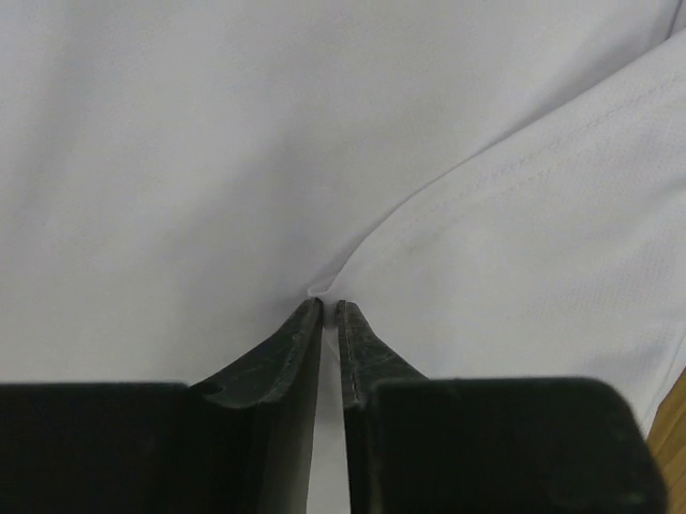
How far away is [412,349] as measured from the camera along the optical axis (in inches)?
6.32

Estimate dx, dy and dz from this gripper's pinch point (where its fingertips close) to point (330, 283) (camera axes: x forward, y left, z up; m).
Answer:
(0.002, 0.000, 0.009)

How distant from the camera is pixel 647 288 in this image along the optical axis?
14.7cm

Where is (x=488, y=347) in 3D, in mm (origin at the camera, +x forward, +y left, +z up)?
(158, -54, -32)

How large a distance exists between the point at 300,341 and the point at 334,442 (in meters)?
0.087

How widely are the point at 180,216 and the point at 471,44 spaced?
11.0 centimetres

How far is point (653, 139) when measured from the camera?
136 millimetres

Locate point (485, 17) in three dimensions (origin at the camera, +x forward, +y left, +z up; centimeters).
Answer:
(13.3, -4.4, 7.9)

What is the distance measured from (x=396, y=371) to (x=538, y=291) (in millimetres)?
91

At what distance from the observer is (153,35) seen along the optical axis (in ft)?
0.412

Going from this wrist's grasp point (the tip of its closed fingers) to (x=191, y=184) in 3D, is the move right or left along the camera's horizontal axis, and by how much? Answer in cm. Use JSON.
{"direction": "left", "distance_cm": 4.4}

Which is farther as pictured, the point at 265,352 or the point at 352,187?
the point at 352,187

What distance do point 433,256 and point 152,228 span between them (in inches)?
3.80

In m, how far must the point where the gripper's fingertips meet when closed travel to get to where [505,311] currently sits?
0.065

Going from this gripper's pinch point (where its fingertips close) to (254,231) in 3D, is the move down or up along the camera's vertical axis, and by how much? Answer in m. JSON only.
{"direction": "up", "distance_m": 0.027}

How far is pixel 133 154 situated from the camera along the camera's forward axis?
0.135 meters

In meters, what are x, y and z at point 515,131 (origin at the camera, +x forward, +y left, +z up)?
(0.141, -0.057, 0.045)

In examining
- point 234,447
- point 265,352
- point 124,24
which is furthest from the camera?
point 124,24

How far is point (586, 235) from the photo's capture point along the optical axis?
14.5 cm

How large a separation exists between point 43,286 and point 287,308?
0.275 ft

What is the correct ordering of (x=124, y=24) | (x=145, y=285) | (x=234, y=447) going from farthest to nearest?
(x=145, y=285) > (x=124, y=24) > (x=234, y=447)

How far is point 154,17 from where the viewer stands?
125 mm

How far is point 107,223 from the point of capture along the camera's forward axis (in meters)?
0.139

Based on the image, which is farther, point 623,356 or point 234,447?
point 623,356

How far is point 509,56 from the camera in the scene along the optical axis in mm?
136

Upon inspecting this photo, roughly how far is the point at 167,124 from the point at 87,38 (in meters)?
0.033

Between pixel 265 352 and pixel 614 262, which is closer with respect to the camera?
pixel 265 352
